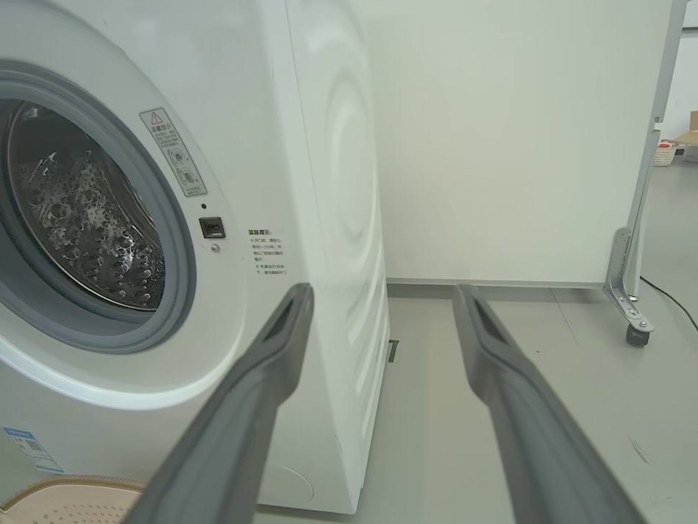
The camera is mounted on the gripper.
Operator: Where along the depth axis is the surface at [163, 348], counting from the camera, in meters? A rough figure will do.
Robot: 0.43 meters
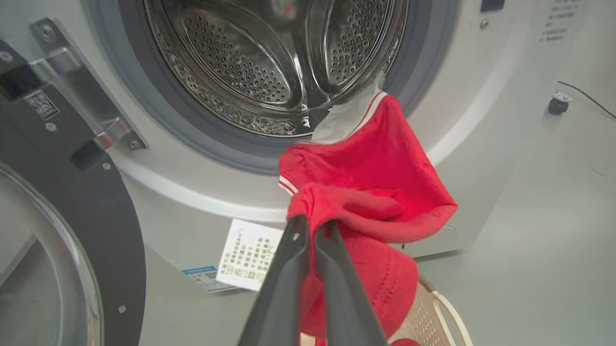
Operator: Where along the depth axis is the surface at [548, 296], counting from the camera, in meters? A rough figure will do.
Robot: 0.47 meters
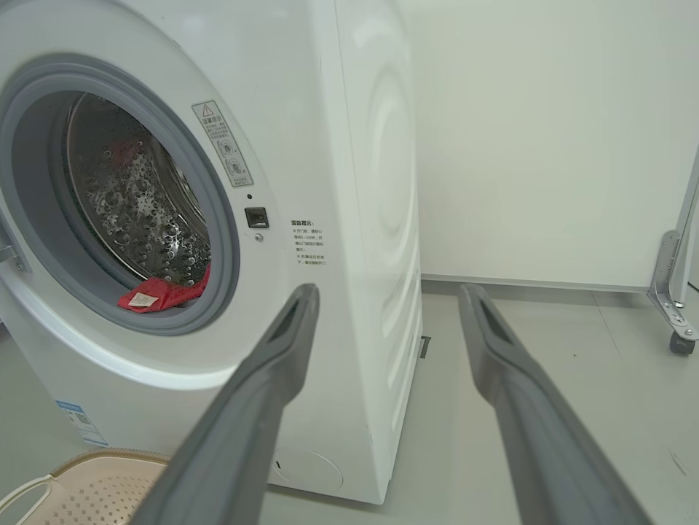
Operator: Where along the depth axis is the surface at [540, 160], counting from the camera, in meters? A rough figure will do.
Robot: 0.79 meters
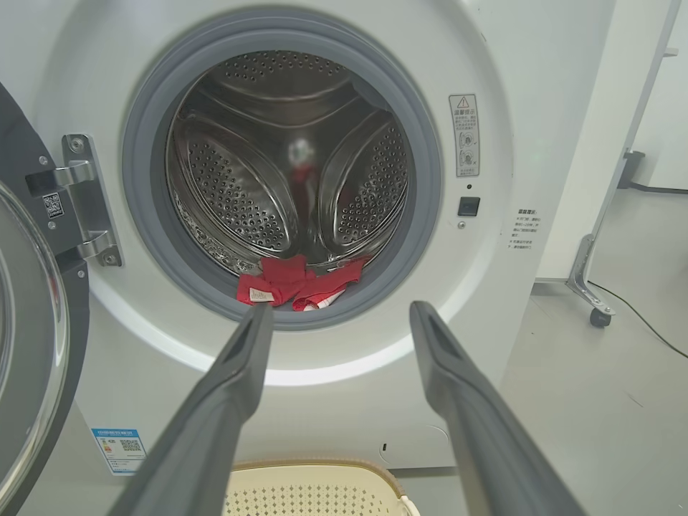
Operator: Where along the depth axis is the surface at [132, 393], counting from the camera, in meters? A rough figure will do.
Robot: 0.45 meters
